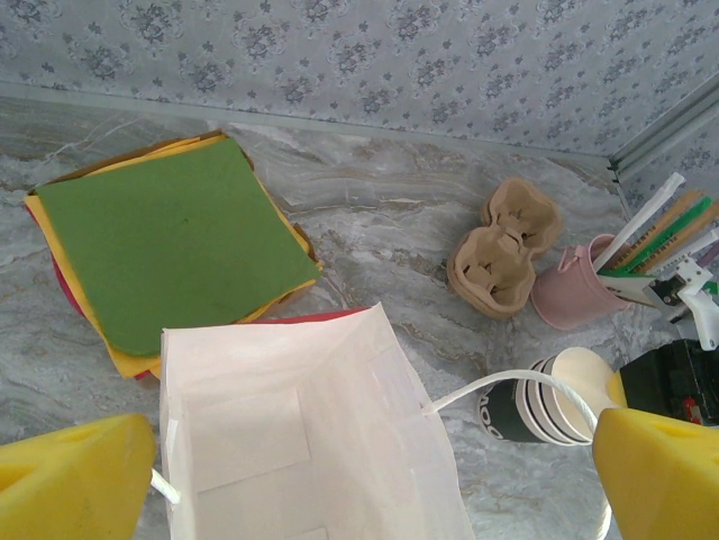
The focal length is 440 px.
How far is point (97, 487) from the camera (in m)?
0.076
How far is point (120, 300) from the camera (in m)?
0.389
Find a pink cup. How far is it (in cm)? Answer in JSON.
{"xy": [570, 297], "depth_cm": 56.8}
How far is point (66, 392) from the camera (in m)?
0.397
